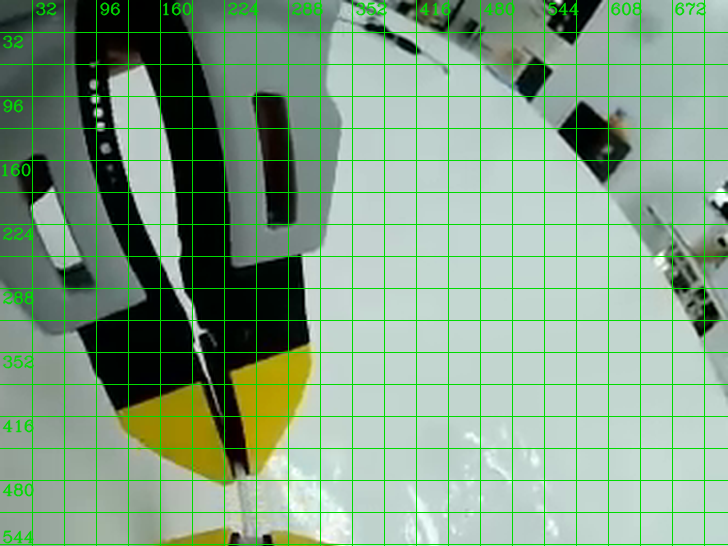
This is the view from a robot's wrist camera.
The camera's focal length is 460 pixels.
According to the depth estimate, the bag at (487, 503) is 23.0 centimetres from the camera.
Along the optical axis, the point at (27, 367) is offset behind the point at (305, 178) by 5.3 centimetres.
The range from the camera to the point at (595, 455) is 32.4 centimetres.
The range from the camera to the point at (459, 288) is 35.2 centimetres.
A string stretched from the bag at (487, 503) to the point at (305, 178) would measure 21.9 centimetres.
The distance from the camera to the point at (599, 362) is 42.9 centimetres.
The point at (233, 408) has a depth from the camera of 11.0 centimetres.
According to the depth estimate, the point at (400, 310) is 29.3 centimetres from the camera.
